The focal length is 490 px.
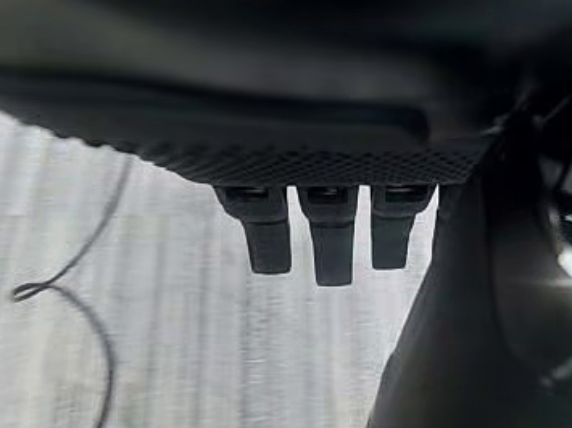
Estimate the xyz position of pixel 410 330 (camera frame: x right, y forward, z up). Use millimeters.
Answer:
(23, 89, -22)

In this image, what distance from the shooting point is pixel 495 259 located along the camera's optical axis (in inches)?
2.66

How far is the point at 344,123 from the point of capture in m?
0.070

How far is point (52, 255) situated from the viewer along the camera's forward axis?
75.1 cm

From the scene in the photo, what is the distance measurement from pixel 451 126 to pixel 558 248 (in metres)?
0.023

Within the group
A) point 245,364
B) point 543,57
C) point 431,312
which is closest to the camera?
point 543,57

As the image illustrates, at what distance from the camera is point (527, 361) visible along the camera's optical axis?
0.212 ft

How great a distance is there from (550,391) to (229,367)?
620 millimetres

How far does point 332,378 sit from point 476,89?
0.603 metres

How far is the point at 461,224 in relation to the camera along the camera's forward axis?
0.074 metres

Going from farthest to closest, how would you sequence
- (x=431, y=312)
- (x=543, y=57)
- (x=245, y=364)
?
1. (x=245, y=364)
2. (x=431, y=312)
3. (x=543, y=57)

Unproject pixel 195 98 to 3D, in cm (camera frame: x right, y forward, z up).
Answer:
(-1.2, 7.0, 1.5)

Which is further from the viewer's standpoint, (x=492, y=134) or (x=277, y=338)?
(x=277, y=338)

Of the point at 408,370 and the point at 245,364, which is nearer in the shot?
the point at 408,370

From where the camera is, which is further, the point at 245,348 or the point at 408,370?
the point at 245,348

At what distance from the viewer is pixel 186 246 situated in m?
0.729

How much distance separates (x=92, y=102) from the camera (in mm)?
72

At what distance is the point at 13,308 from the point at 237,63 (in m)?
0.761

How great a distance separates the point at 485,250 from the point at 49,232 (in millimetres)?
788

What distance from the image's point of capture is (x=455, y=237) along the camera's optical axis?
75 mm

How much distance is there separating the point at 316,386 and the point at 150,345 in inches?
8.88

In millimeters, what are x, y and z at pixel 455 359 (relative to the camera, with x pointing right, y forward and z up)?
(27, 75, -24)

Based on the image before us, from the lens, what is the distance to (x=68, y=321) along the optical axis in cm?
70.4
